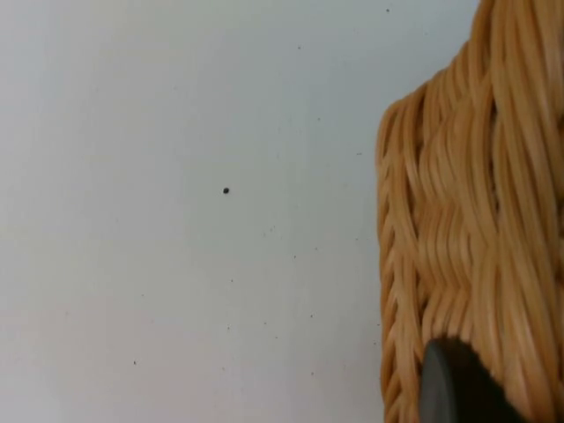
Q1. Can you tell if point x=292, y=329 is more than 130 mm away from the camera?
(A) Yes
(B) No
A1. (A)

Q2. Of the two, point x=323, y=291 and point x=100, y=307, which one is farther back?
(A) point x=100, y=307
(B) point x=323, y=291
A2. (B)

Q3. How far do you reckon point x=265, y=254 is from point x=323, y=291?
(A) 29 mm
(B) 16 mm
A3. (A)

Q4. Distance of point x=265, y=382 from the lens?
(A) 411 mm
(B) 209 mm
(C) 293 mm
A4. (B)

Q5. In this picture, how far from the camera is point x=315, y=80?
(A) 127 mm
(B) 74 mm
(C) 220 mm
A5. (C)

